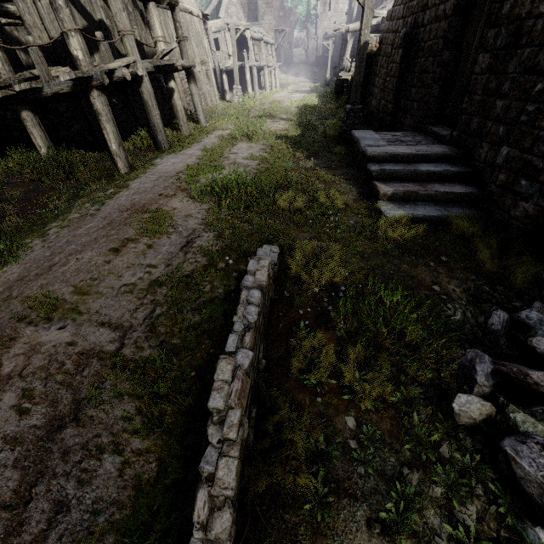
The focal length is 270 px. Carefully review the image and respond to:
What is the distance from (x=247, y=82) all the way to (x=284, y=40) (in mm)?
48096

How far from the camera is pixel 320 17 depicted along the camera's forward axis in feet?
198

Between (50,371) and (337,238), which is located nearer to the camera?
(50,371)

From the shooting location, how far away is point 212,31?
2458 cm

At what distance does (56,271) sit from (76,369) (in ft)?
7.26

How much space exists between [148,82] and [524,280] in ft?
37.9

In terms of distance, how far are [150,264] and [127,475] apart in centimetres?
301

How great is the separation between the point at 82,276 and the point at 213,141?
26.6ft

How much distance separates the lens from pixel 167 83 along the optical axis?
10992mm

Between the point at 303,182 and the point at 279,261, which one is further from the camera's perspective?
the point at 303,182

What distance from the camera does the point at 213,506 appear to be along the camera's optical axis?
1.85m

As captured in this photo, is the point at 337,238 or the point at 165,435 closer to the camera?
the point at 165,435

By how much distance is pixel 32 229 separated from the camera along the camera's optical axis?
590 cm

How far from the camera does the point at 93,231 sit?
216 inches

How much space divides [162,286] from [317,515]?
3.35 meters

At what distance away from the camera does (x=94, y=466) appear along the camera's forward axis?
8.06ft

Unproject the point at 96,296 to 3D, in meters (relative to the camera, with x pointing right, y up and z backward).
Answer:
(-2.64, -0.36, -4.09)

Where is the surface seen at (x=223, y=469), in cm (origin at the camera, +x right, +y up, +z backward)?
(-34, -141, -194)

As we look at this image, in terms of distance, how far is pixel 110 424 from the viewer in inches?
107

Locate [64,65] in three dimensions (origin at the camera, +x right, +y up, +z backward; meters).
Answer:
(-6.79, 6.76, -8.88)

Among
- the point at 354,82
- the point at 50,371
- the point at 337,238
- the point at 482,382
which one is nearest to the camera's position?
the point at 482,382

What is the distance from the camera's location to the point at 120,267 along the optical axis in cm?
459

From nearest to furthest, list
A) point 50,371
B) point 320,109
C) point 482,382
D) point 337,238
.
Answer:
point 482,382 < point 50,371 < point 337,238 < point 320,109
